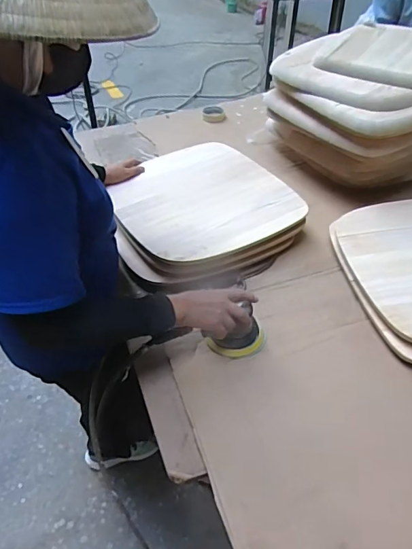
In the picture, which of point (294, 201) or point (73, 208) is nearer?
point (73, 208)

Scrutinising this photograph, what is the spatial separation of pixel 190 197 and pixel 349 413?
60.5 centimetres

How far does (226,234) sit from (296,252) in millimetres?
188

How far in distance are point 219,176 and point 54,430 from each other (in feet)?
3.56

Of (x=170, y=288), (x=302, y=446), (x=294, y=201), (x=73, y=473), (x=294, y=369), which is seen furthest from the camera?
(x=73, y=473)

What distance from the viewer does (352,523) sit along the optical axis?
1.992ft

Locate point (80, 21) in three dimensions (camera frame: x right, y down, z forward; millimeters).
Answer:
(-133, -269, 452)

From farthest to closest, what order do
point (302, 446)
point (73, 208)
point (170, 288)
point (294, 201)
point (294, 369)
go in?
1. point (294, 201)
2. point (170, 288)
3. point (294, 369)
4. point (302, 446)
5. point (73, 208)

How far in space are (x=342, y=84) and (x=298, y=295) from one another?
542 mm

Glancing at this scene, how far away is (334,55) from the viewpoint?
115.2 cm

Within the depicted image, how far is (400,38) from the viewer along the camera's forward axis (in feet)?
3.98

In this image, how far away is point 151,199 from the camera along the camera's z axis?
3.408 ft

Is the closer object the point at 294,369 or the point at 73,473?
the point at 294,369

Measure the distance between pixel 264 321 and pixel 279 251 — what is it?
0.732 ft

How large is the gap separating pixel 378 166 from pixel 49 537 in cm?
142.7

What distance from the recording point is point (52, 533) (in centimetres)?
129.3

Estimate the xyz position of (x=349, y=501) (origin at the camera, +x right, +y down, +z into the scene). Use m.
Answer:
(0.212, 0.335, 0.629)

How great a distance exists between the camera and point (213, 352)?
2.678 feet

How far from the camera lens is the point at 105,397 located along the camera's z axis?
77.8 centimetres

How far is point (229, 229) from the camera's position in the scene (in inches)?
38.08

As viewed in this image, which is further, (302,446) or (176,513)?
(176,513)

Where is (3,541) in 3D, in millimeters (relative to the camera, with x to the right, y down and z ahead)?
(-607, 801, 1277)

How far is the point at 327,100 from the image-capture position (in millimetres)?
1044
